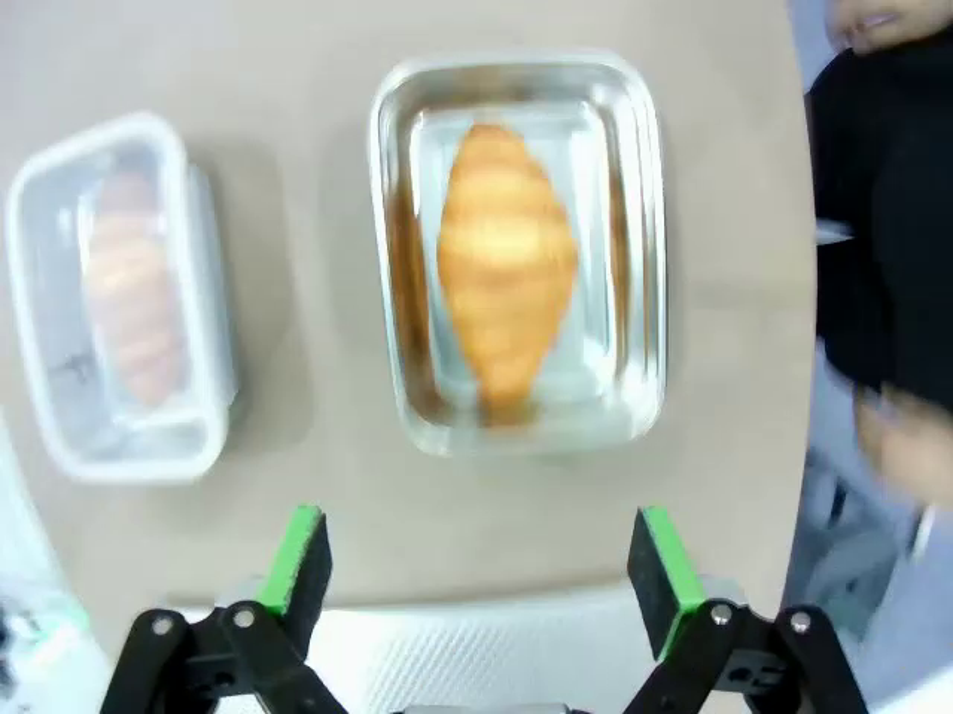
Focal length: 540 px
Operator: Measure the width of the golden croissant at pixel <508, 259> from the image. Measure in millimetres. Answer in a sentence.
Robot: Edge to edge, the golden croissant at pixel <508, 259> spans 66 mm.
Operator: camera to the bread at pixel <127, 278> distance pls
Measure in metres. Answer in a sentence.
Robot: Looking through the camera, the bread at pixel <127, 278> is about 0.242 m away.
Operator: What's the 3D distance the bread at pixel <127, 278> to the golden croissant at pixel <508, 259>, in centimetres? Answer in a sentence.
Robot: The golden croissant at pixel <508, 259> lies at a distance from the bread at pixel <127, 278> of about 20.0 cm.
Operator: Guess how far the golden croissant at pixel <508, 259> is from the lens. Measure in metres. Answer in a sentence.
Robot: Along the camera's viewing axis, the golden croissant at pixel <508, 259> is 0.236 m out.
